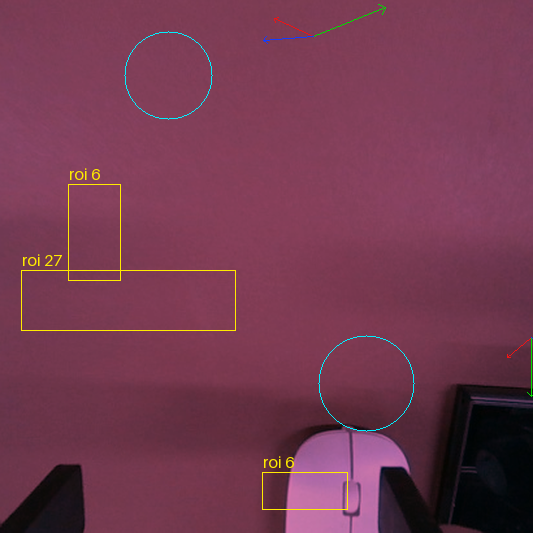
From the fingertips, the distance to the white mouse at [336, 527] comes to 8 centimetres.
